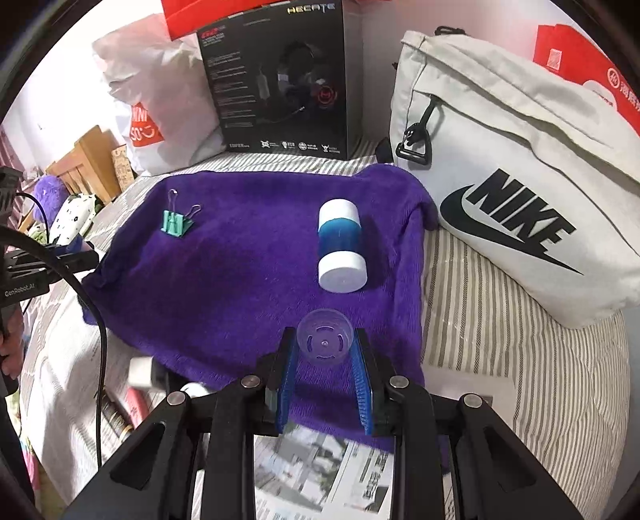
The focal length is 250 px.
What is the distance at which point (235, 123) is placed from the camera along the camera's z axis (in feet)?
1.03

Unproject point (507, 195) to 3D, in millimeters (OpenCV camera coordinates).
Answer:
(143, -61, 149)

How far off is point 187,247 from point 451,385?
27.9 centimetres

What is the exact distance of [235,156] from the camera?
0.36m

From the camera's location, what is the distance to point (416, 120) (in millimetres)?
180

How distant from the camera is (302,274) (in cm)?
20.8

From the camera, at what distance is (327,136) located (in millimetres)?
296

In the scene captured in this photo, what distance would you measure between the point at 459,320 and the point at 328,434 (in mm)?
135

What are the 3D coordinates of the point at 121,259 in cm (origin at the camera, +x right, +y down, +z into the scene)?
(-24.7, -1.5, 22.3)

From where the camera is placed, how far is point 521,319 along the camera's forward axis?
0.17 m

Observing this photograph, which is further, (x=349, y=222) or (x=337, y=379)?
(x=349, y=222)

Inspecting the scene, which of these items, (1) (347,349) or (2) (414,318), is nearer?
(1) (347,349)

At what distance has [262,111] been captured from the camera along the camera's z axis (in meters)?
0.28

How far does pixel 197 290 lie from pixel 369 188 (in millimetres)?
189

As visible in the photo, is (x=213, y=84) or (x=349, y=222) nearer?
(x=349, y=222)

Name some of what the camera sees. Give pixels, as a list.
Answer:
- small clear plastic cup [325,338]

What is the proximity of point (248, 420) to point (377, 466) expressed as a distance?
0.12m

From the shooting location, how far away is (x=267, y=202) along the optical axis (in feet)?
0.85
